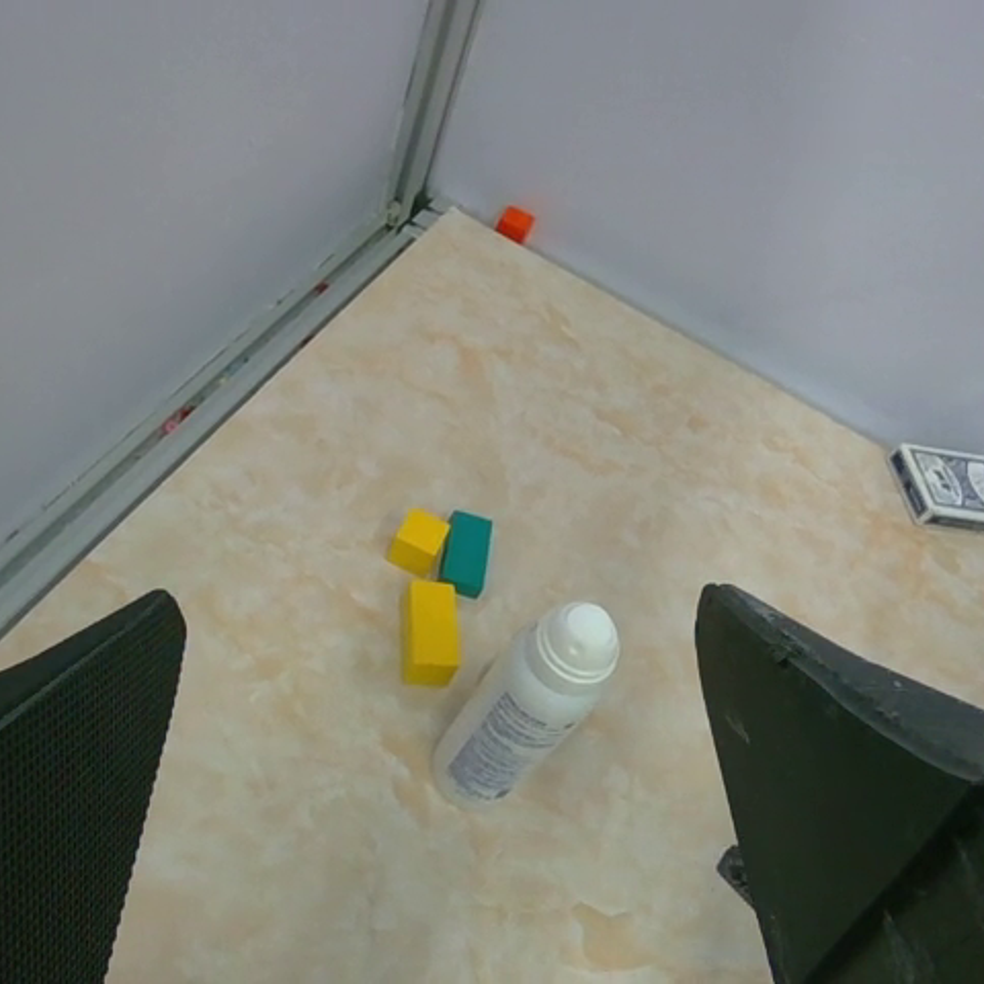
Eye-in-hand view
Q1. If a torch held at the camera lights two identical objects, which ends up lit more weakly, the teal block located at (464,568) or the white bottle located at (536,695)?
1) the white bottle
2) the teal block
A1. 2

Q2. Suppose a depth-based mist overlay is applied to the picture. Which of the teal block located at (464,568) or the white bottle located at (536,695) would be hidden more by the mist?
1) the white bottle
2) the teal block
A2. 2

